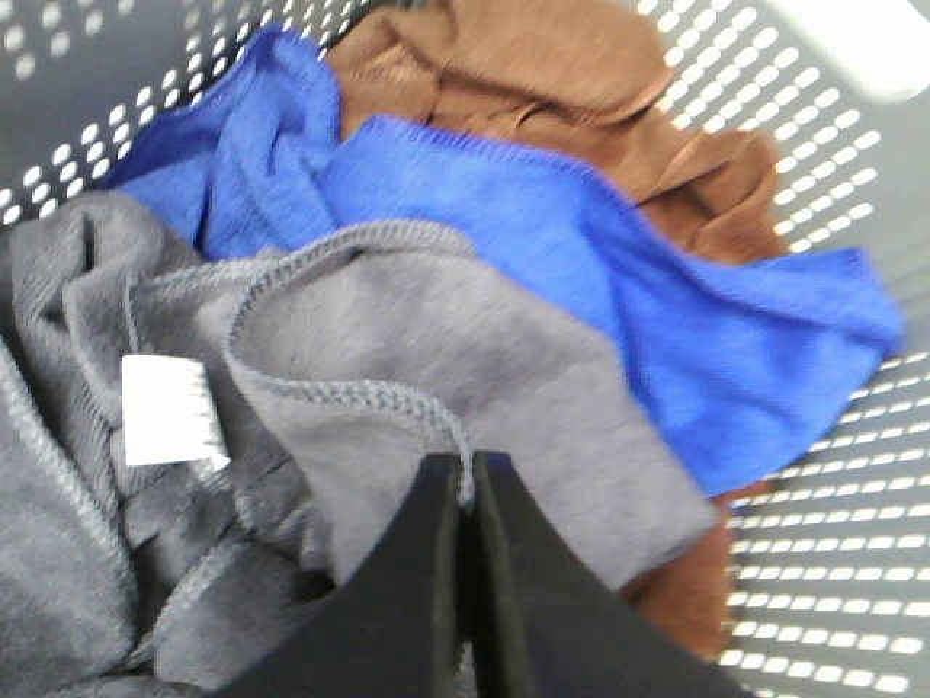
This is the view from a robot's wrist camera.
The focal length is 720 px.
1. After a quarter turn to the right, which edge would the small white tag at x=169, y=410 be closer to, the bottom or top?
top
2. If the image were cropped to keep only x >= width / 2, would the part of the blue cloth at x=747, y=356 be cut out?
no
